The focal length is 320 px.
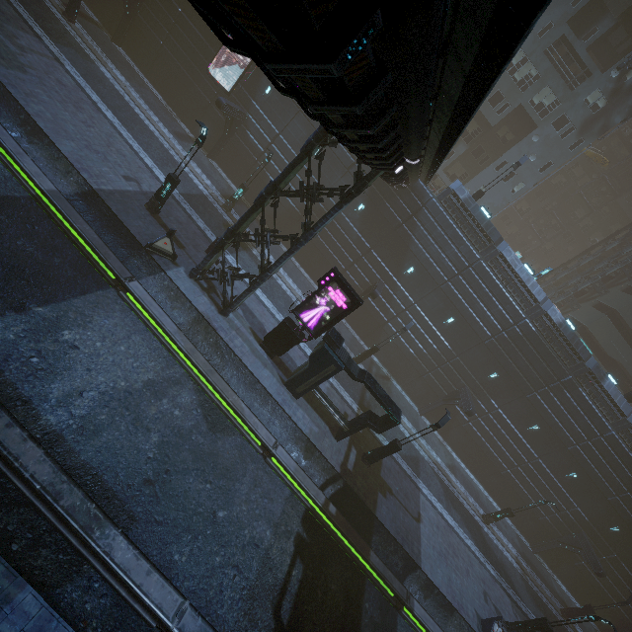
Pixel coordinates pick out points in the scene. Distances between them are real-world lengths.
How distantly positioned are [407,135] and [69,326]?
12952 mm

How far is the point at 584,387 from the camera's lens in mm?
25750

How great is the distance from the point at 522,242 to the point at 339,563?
61.2 metres

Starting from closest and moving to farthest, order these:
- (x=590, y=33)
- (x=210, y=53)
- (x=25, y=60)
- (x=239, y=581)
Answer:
(x=239, y=581) → (x=25, y=60) → (x=210, y=53) → (x=590, y=33)

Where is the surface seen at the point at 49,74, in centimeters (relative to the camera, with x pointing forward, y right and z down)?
(1766, -1487, -1349)

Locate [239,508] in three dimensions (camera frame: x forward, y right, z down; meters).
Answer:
(12.48, -3.02, 7.58)

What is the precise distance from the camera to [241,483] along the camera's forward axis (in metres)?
13.2

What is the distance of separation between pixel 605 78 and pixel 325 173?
28676 millimetres

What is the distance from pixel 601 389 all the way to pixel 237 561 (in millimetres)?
29717

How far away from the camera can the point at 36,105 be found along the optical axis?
15445 mm

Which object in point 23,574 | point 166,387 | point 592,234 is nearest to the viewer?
point 23,574

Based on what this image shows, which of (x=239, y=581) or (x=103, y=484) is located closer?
(x=103, y=484)

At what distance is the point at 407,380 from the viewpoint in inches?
1169

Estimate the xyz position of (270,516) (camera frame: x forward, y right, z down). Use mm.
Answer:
(13242, -1924, 8421)

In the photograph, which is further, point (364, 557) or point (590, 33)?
point (590, 33)

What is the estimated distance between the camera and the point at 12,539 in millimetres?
7445

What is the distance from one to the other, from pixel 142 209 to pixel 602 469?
39.9m

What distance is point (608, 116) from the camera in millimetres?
30375

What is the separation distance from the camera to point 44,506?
328 inches

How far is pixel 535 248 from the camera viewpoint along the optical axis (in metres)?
56.1

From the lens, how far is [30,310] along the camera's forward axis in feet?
36.0

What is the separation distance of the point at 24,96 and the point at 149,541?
20384 millimetres

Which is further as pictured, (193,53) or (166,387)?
(193,53)
